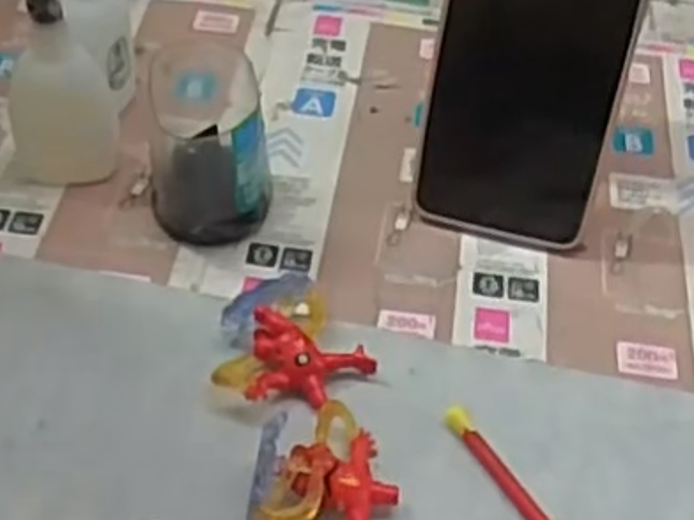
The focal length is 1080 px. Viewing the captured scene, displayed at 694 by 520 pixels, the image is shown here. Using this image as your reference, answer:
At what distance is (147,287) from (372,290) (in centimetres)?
9.2

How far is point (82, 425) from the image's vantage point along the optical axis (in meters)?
0.390

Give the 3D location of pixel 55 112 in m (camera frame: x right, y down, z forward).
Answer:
(-0.124, -0.063, 0.458)

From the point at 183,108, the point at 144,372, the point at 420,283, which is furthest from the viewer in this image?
the point at 183,108

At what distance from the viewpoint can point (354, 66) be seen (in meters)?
0.550

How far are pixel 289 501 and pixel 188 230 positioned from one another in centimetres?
13.8

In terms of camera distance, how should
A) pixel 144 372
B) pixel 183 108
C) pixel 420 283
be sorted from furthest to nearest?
pixel 183 108 → pixel 420 283 → pixel 144 372

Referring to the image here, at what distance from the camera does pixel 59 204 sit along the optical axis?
0.471 metres

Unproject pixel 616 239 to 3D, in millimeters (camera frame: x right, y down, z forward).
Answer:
(118, -9, 472)

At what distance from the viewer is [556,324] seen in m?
0.438

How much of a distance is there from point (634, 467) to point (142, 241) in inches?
8.62

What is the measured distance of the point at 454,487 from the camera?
380 millimetres

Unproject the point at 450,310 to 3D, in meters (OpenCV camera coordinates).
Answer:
(0.042, 0.021, 0.439)

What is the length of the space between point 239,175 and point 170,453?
114 mm

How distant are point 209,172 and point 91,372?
0.097m

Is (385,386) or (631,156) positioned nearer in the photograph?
(385,386)

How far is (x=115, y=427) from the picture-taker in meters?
0.390

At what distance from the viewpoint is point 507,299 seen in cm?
44.5

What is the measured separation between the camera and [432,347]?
427 millimetres

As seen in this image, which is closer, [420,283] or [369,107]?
[420,283]

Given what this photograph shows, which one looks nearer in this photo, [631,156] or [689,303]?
[689,303]

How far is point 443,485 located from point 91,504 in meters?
0.122

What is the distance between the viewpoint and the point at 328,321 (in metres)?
0.432
